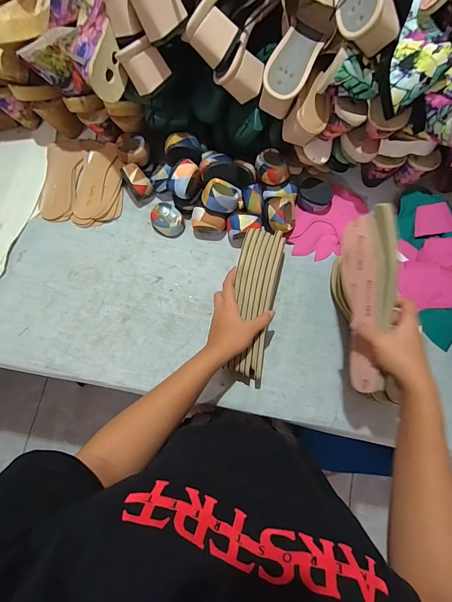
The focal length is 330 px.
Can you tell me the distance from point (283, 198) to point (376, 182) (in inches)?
7.61

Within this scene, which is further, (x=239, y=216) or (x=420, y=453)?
(x=239, y=216)

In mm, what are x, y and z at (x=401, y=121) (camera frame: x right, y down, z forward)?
(247, -252, 469)

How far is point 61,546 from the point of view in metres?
0.178

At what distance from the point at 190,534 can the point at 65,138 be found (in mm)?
747

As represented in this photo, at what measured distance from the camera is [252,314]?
515 mm

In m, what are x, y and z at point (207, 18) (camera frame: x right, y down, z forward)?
(-0.023, -0.363, 0.439)

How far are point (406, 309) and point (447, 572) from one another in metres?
0.263

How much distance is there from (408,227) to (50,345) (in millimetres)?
659

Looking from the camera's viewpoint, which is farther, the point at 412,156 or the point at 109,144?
the point at 109,144

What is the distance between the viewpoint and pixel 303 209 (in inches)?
25.14

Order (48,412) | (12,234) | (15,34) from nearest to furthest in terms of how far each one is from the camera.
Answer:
(15,34) → (12,234) → (48,412)

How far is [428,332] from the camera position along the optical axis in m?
0.563

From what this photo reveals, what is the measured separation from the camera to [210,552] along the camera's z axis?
0.181 meters

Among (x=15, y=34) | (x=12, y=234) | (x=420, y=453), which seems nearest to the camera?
(x=420, y=453)

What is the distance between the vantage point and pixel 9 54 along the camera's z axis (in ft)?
1.793

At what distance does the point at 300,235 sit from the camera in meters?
0.618

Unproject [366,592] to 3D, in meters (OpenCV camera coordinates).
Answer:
(0.078, 0.162, 0.177)

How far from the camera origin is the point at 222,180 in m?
0.575

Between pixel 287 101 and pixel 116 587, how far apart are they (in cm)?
57.0

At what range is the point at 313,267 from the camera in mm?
607

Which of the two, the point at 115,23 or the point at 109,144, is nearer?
the point at 115,23

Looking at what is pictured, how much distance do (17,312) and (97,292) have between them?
0.142m
